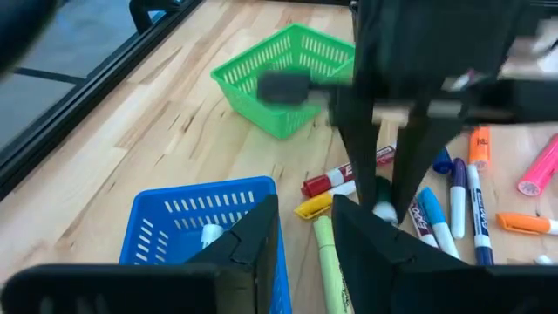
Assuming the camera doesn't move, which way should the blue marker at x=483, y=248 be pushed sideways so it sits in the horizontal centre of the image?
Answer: left
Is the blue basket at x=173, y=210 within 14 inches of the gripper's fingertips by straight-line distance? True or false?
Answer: true
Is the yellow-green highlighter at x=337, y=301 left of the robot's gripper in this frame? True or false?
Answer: false
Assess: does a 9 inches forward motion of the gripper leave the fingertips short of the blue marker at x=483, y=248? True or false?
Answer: false
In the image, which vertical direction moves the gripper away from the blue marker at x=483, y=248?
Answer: up
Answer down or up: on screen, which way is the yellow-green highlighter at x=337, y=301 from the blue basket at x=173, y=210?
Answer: down
